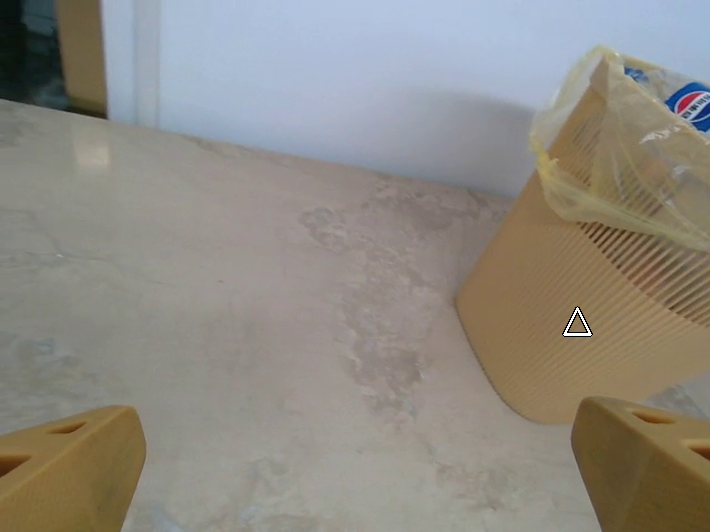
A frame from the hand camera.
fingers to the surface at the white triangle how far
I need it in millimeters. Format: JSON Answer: {"value_mm": 338}
